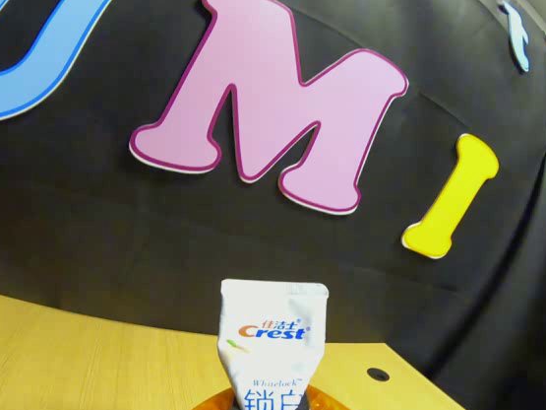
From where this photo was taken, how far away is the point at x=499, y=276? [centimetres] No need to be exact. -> 68cm
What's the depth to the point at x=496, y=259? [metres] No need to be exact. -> 0.69m
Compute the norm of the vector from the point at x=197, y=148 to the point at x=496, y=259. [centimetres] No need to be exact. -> 79cm
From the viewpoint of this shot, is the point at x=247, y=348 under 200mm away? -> Yes
